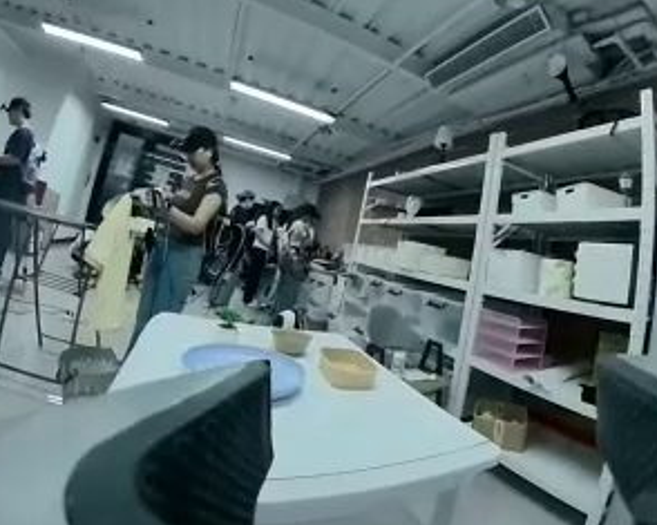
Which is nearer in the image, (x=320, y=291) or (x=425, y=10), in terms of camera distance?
(x=425, y=10)

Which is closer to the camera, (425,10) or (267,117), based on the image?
(425,10)

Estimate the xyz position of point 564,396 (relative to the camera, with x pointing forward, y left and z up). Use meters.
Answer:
(1.256, -0.996, -0.659)

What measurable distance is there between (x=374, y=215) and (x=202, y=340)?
2.957 meters

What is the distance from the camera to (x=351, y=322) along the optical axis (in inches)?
133.91

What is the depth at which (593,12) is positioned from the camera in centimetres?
134.6

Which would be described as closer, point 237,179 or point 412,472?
point 412,472

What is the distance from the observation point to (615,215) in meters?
1.092

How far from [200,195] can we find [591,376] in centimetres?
238.6

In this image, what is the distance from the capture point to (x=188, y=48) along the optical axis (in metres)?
3.607

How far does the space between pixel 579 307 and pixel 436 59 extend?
248.3 cm

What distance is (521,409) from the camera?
1754 millimetres

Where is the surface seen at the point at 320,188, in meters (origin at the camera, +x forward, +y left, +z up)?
(5.697, 0.159, 1.225)

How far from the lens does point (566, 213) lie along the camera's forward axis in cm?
136.2

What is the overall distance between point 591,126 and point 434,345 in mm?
1626

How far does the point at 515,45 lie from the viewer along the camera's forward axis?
5.508ft

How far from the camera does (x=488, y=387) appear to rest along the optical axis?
205.0cm

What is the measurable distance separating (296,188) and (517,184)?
336.6cm

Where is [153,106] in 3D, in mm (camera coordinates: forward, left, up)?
(4911, 2845, 2257)

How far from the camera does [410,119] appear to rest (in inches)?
159.80

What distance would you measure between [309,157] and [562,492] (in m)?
4.778

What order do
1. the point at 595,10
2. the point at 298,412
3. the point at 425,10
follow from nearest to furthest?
the point at 298,412, the point at 595,10, the point at 425,10

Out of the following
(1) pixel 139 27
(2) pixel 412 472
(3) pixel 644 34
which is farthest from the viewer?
(1) pixel 139 27
